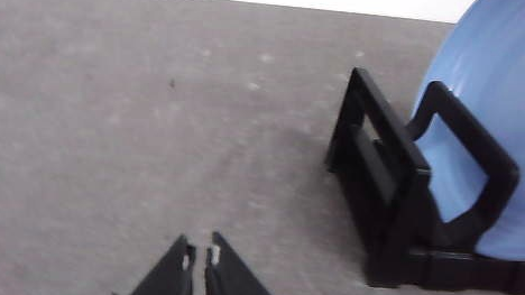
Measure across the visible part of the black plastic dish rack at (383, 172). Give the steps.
Physical size ≈ 12.7 cm
Edge pixels: (431, 288), (443, 84)
Apparent size = sqrt((443 - 431)^2 + (288 - 84)^2) = 204 px
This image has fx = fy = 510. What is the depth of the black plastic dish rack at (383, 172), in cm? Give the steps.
Distance from the camera = focal length * physical size / apparent size = 510 * 12.7 / 204 = 31.8 cm
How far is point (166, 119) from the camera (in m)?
0.414
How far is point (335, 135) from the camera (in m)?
0.368
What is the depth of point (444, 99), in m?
0.322
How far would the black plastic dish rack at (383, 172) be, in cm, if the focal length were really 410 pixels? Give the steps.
Distance from the camera = focal length * physical size / apparent size = 410 * 12.7 / 204 = 25.5 cm
